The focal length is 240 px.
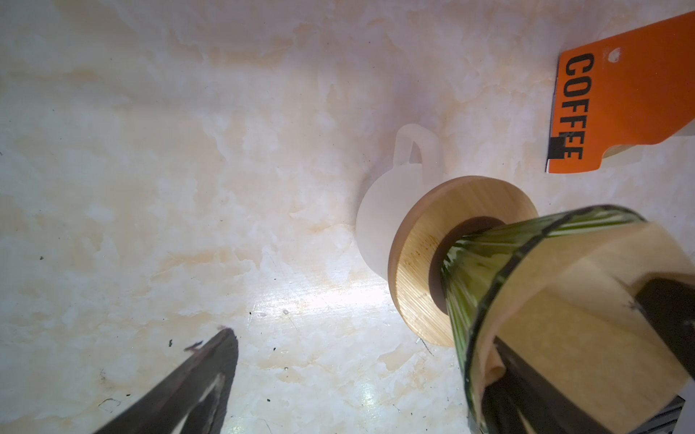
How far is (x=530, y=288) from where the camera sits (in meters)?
0.07

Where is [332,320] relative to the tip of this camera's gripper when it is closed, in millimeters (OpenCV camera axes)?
(-18, 54, 145)

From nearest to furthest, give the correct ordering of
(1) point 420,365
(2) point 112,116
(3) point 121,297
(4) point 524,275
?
(4) point 524,275
(2) point 112,116
(3) point 121,297
(1) point 420,365

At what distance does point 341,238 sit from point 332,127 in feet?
0.30

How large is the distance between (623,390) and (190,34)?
293 millimetres

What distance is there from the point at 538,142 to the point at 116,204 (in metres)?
0.38

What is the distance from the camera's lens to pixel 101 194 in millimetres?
171

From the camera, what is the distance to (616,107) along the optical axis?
20.3 cm

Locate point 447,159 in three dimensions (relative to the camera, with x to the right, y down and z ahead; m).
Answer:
(0.092, -0.042, 0.233)

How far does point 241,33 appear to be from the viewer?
0.561 ft

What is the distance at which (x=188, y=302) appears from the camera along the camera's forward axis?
201 millimetres

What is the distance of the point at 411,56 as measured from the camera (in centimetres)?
20.4

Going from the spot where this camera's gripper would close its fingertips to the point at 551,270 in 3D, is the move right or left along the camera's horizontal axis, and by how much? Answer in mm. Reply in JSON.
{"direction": "right", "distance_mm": 61}

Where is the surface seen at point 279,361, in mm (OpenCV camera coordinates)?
(-70, 141, 235)

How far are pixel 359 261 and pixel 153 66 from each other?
8.22 inches

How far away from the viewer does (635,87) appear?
191 mm

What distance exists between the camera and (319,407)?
0.26 meters

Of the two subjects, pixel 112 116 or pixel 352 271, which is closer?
pixel 112 116

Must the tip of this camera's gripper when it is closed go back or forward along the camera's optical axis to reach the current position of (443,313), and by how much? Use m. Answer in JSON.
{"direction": "forward", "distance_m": 0.049}

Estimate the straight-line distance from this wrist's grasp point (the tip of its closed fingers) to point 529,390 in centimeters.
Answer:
5.7

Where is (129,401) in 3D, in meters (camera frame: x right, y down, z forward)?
(-0.189, 0.155, 0.207)

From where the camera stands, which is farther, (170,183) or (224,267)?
(224,267)

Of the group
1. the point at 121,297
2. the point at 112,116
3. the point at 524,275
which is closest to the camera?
the point at 524,275

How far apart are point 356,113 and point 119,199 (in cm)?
18.6

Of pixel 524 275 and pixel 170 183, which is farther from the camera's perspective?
pixel 170 183

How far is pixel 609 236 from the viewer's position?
73 mm

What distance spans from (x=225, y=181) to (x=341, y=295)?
14.1 cm
